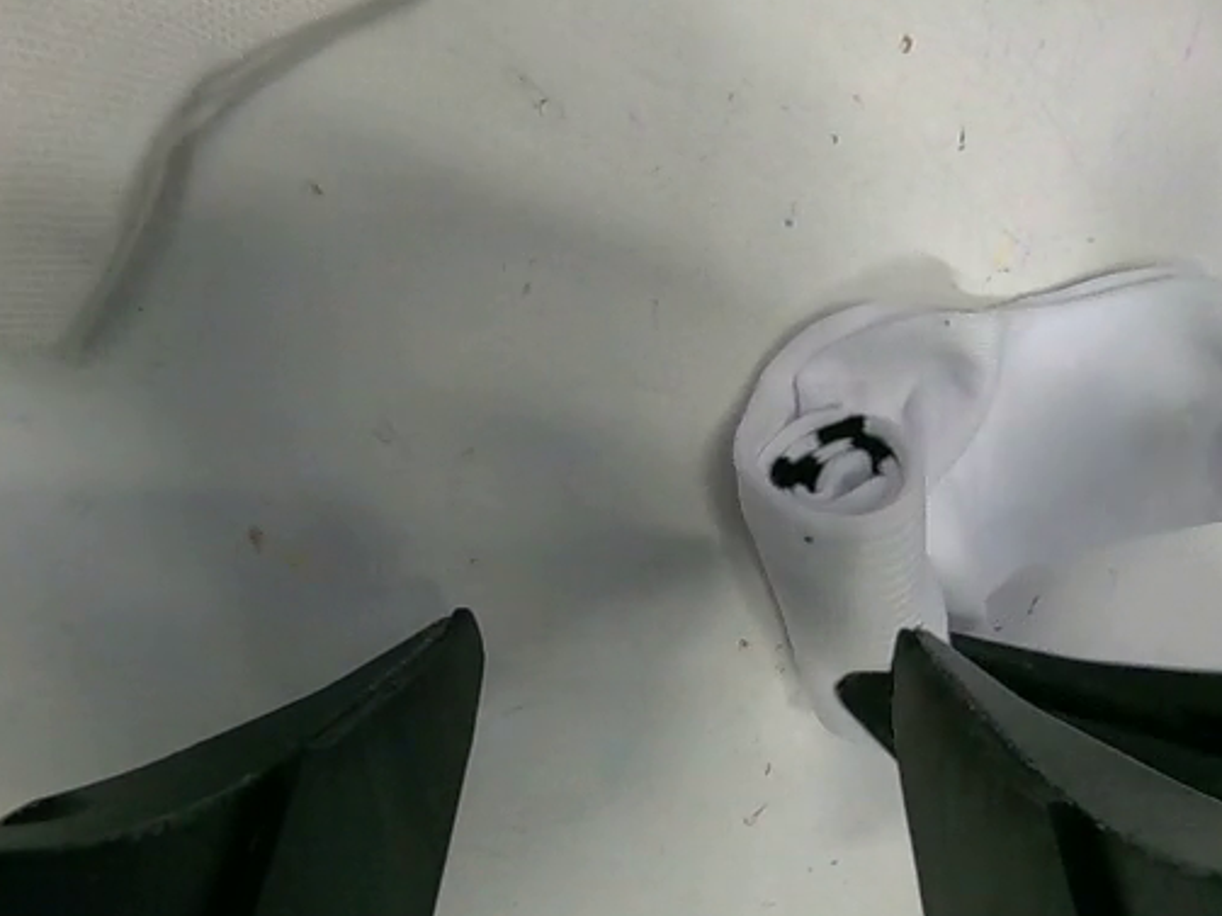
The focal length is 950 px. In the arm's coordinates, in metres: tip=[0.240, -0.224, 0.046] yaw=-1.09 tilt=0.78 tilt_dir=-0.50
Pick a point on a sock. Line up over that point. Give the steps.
Sock: at (897, 465)
Where the gripper would land: (560, 552)
Error right in the picture ~ 0.064 m
Error up in the picture ~ 0.008 m
Picture right, in the arm's axes = (cos(yaw), sin(yaw)) = (cos(-1.09), sin(-1.09)) = (0.462, -0.887)
Picture up, in the arm's axes = (-sin(yaw), cos(yaw)) = (0.887, 0.462)
Move = error right * picture right + error up * picture up = 0.064 * (0.462, -0.887) + 0.008 * (0.887, 0.462) = (0.037, -0.053) m
New position = tip + move = (0.240, -0.224) + (0.037, -0.053) = (0.277, -0.277) m
Distance to move = sqrt(0.037**2 + (-0.053)**2) = 0.065 m
Lined up to begin with (within 0.02 m)? 0.065 >= 0.02, so no
